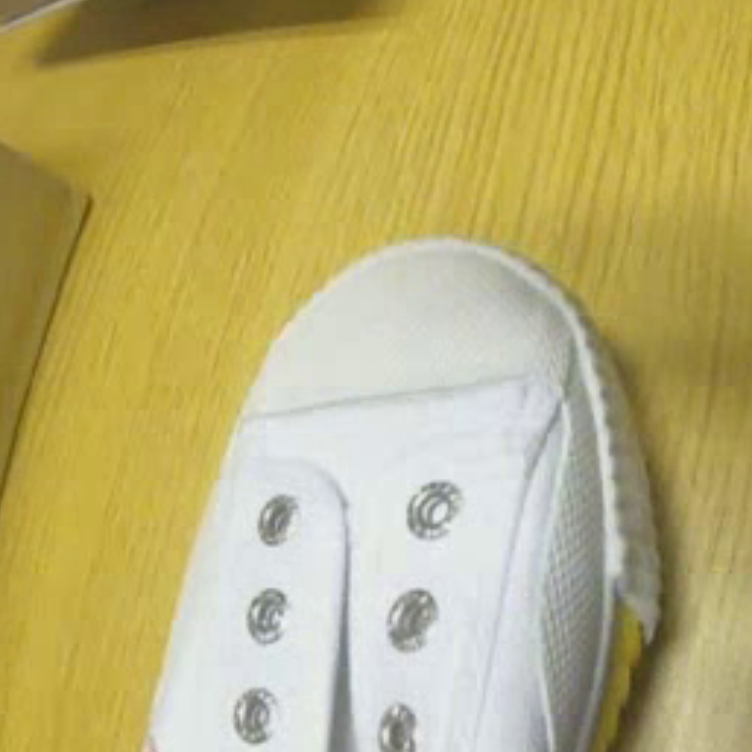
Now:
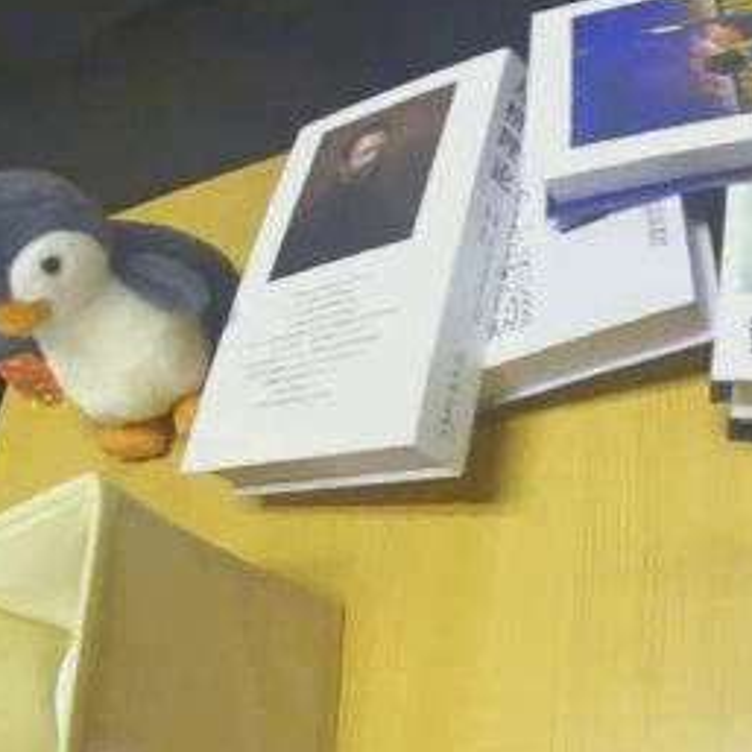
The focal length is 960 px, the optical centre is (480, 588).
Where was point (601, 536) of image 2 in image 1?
[528, 54]
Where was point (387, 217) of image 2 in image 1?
out of view
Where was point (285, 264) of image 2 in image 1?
out of view
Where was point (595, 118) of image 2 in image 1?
out of view
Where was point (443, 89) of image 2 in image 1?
out of view
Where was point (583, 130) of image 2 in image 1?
out of view
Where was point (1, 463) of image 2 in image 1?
out of view
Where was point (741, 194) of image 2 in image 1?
out of view
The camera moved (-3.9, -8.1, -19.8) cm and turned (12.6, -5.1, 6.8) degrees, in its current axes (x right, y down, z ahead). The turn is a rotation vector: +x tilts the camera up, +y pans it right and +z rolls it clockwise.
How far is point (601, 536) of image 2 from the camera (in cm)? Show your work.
Same point in image 1: (528, 54)
Lens distortion: too large to triangulate
Depth ≈ 44.5 cm
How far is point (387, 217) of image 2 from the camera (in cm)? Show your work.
Same point in image 1: out of view, so can't triangulate
Depth ≈ 46.9 cm
